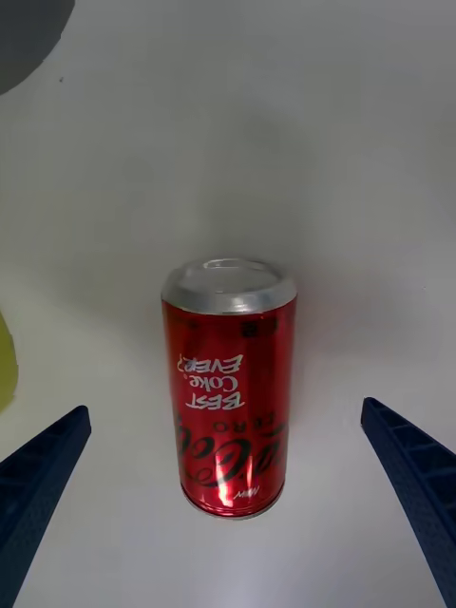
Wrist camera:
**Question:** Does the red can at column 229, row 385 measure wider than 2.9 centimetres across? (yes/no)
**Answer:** Yes.

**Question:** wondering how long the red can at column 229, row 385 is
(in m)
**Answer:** 0.114

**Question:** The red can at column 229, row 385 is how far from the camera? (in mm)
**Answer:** 136

